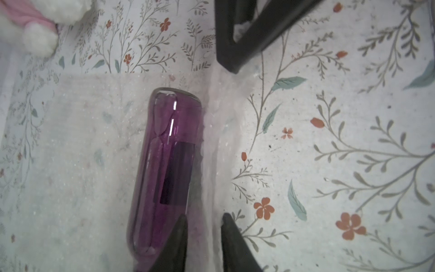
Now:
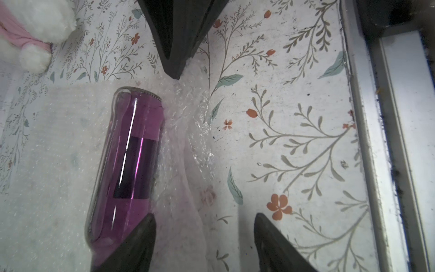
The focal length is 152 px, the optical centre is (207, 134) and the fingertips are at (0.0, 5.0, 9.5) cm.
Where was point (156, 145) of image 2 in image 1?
[196, 150]
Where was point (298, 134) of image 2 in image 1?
[376, 151]
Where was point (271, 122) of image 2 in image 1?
[342, 135]
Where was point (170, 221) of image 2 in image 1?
[218, 231]
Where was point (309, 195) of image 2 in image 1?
[387, 217]
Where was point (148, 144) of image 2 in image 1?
[191, 148]
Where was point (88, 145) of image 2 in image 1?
[115, 144]
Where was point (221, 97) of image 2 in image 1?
[278, 102]
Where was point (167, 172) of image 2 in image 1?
[212, 179]
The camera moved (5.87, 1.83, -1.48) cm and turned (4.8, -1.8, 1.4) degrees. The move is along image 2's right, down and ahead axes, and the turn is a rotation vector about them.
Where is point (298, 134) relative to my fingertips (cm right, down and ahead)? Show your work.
In image 1: (376, 151)
Lens distortion: small
Corrected for the turn = (376, 151) rotated by (-4.8, 1.8, -1.4) degrees = (390, 160)
Parallax in x = 390 - 298 = 92 px
Pixels from centre = 390 - 207 = 183 px
Depth = (focal length × move right - pixels from centre × move ahead) / parallax = (152 × 5.87 - 183 × (-1.48)) / 92 = (892.24 - (-270.84)) / 92 = 1163.08 / 92 = 12.6 cm
Right of the camera = (x - centre x) × depth / focal length = (298 - 207) × 12.6 / 152 = 7.5 cm
Down from the camera = (y - centre y) × depth / focal length = (134 - 134) × 12.6 / 152 = 0.0 cm
From the fingertips = (right, down, depth) - fingertips = (7.5, 0.0, 12.6) - (0.0, 5.0, 9.5) = (7.5, -5.0, 3.1) cm
Between the fingers? no
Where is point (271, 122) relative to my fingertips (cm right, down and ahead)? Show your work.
In image 1: (342, 135)
Lens distortion: small
Corrected for the turn = (342, 135) rotated by (-4.8, 1.8, -1.4) degrees = (351, 145)
Parallax in x = 351 - 271 = 80 px
Pixels from centre = 351 - 207 = 144 px
Depth = (focal length × move right - pixels from centre × move ahead) / parallax = (152 × 5.87 - 144 × (-1.48)) / 80 = (892.24 - (-213.12)) / 80 = 1105.36 / 80 = 13.8 cm
Right of the camera = (x - centre x) × depth / focal length = (271 - 207) × 13.8 / 152 = 5.8 cm
Down from the camera = (y - centre y) × depth / focal length = (122 - 134) × 13.8 / 152 = -1.1 cm
From the fingertips = (right, down, depth) - fingertips = (5.8, -1.1, 13.8) - (0.0, 5.0, 9.5) = (5.8, -6.1, 4.3) cm
Between the fingers? no
